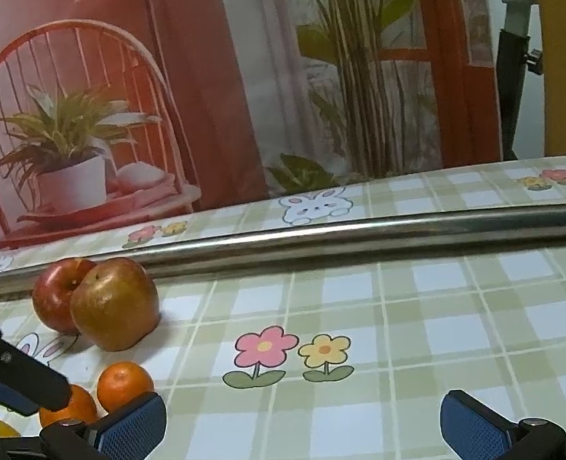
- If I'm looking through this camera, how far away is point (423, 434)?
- about 185 mm
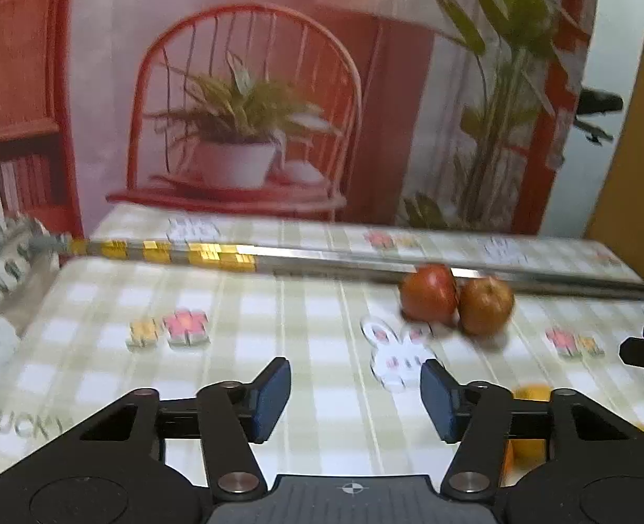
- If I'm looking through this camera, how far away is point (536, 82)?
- about 654 mm
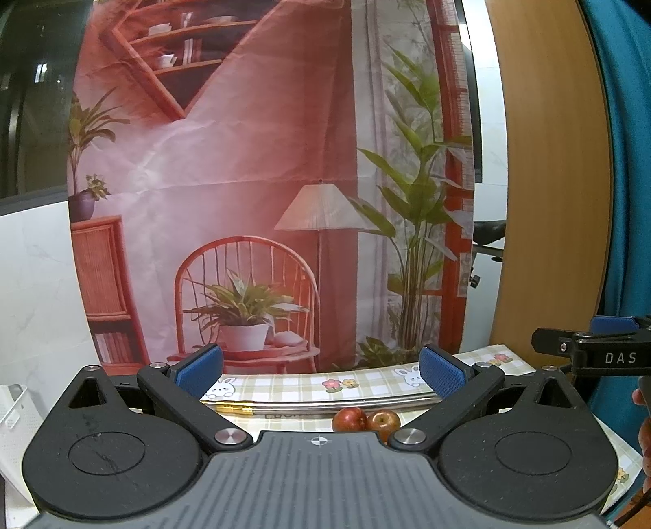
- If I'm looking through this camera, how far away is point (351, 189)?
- about 773 mm
